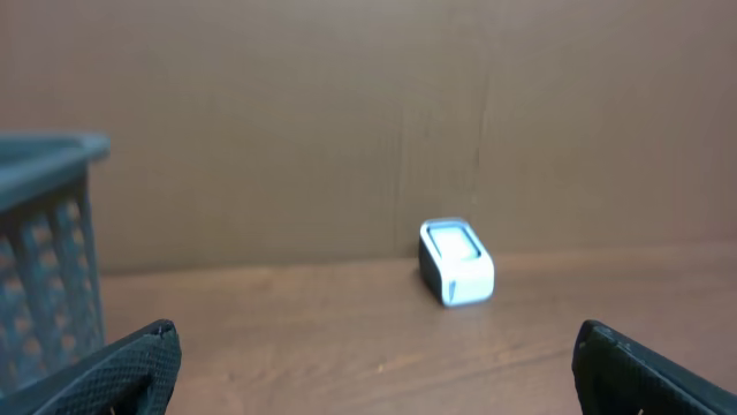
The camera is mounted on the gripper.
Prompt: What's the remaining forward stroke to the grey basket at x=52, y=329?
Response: 0.123 m or so.

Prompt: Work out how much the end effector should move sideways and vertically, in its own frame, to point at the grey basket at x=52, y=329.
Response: It's 0.220 m left and 0.117 m down.

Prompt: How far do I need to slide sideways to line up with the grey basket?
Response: 0.220 m left.

